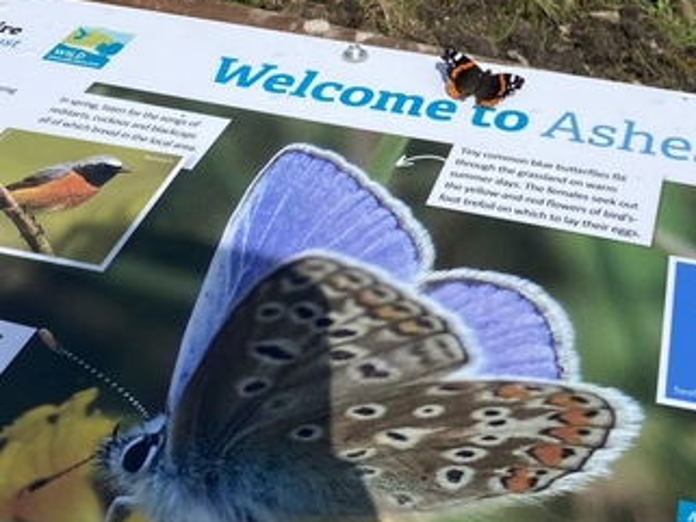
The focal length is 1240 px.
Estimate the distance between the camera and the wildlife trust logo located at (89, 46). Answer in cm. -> 81.0
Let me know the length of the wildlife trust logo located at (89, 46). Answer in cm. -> 5.9
